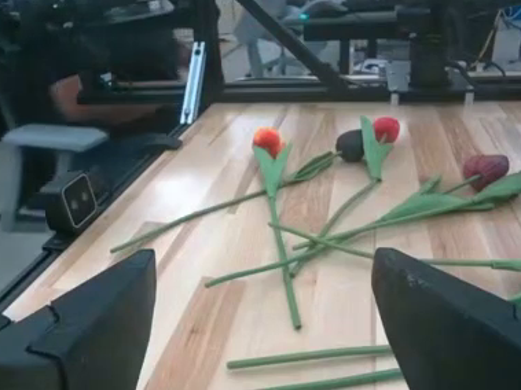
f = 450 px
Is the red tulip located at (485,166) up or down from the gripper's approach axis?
To aim directly at the red tulip located at (485,166), the end effector must shift, in its own frame, down.
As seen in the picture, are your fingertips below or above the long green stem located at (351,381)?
The fingertips appear above the long green stem located at (351,381) in the picture.
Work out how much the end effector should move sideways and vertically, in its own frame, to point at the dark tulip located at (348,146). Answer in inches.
Aligning the claw with the dark tulip located at (348,146) in the gripper's own frame takes 5.3in to the right and 3.2in down.
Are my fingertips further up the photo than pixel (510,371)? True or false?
True.
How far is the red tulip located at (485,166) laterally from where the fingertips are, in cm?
My estimate is 24.2cm to the right.
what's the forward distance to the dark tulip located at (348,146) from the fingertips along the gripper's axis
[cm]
About 40.5cm, forward only.
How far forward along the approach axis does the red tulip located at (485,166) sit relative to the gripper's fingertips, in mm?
I'd say 311mm.
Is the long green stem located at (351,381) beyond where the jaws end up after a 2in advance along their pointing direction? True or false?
True
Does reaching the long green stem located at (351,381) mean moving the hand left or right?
Should be right.
